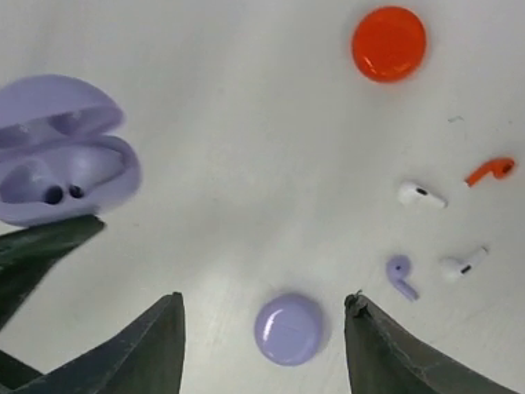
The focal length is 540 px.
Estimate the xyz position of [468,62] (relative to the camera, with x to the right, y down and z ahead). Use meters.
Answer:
(0.137, -0.089, 0.363)

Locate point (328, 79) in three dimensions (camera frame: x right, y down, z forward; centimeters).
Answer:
(4.7, -8.2, 38.5)

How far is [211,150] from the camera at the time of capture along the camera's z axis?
405 millimetres

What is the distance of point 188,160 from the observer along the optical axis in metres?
0.409

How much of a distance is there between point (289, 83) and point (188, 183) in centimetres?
10.5

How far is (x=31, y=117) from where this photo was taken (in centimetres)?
15.6

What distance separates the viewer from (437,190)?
0.364 metres

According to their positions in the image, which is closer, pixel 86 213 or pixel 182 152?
pixel 86 213

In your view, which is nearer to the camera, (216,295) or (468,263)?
(468,263)

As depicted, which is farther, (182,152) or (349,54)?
(182,152)

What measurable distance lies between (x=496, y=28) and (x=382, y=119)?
0.093 meters

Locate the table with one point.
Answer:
(175,22)

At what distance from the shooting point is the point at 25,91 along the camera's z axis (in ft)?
0.521

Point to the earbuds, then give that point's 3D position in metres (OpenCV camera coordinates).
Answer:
(400, 276), at (0.095, 0.055, 0.365)

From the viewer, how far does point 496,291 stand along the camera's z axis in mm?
352

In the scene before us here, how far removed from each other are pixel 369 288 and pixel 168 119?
195 mm

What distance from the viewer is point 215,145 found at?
1.326ft

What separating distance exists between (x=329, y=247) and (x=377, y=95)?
11.0cm

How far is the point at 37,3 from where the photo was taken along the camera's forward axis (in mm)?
446
